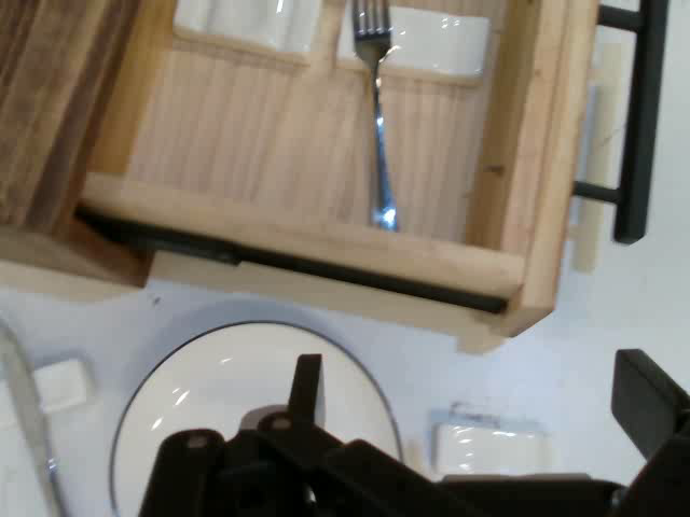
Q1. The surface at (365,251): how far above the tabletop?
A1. 10.4cm

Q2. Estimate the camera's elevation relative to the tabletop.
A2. 44.7cm

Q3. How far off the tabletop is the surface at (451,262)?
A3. 10.9cm

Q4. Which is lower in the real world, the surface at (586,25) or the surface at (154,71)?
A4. the surface at (154,71)

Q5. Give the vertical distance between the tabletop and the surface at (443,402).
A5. 0.0cm

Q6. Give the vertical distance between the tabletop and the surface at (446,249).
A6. 11.0cm

